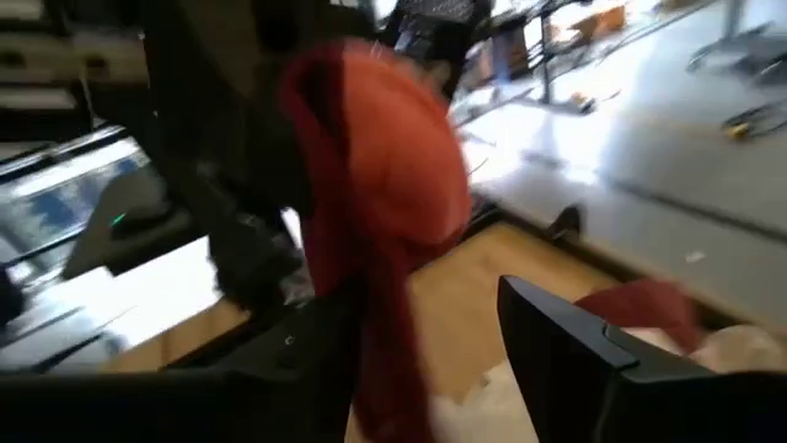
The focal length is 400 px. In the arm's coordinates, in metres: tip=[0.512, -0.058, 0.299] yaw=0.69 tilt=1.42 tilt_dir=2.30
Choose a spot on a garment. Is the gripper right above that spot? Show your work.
Garment: pixel (383, 196)
Where the gripper would land: (439, 289)
Gap right in the image ≈ -0.007 m
Gap up in the image ≈ 0.002 m
Image right, in the arm's axes = (cos(yaw), sin(yaw)) = (cos(0.69), sin(0.69)) = (0.771, 0.637)
Image up, in the arm's axes = (-sin(yaw), cos(yaw)) = (-0.637, 0.771)
Move = gap right * image right + gap up * image up = -0.007 * (0.771, 0.637) + 0.002 * (-0.637, 0.771) = (-0.007, -0.003) m
Goal = tip + move = (0.512, -0.058) + (-0.007, -0.003) = (0.505, -0.061) m
Distance to move = sqrt((-0.007)^2 + (-0.003)^2) = 0.008 m
Lined up (within 0.02 m)? 0.008 < 0.02, so yes
